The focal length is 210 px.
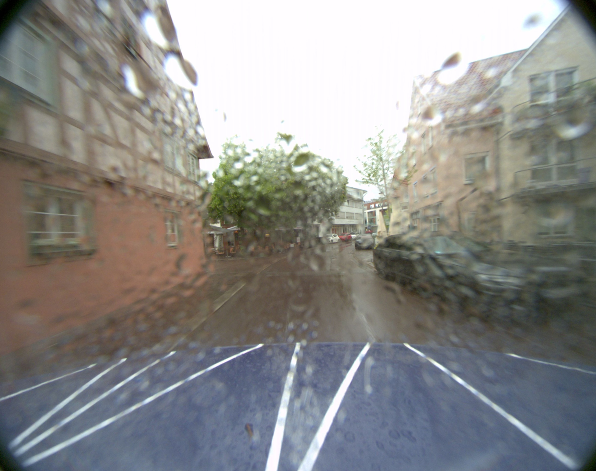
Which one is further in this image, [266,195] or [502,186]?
[266,195]

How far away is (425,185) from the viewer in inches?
562

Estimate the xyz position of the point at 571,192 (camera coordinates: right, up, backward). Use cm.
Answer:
(1010, 169, -778)

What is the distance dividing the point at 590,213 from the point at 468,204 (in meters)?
4.17

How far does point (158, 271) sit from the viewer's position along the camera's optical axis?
629 centimetres

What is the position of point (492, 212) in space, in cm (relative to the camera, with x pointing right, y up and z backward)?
(907, 117, -981)

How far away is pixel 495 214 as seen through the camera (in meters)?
8.19

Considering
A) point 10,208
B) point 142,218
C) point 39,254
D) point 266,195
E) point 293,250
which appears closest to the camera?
point 10,208

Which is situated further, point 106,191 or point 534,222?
point 534,222

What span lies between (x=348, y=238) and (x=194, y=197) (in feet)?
103

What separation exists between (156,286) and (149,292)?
325 millimetres

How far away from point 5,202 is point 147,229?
292 centimetres

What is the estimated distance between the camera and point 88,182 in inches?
163

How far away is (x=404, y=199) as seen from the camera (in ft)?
88.8

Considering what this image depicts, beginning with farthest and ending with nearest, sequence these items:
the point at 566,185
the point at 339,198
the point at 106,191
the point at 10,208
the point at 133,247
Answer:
the point at 339,198 → the point at 566,185 → the point at 133,247 → the point at 106,191 → the point at 10,208

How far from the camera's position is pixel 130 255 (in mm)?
5271

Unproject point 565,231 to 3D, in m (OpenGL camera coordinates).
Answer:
(11.24, 0.29, -8.83)

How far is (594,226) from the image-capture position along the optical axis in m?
8.60

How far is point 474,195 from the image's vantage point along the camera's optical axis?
10054 mm

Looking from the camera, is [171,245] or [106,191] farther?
[171,245]

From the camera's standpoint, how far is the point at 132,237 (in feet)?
17.6

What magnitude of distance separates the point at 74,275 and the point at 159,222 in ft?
9.23

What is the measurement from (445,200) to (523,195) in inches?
110
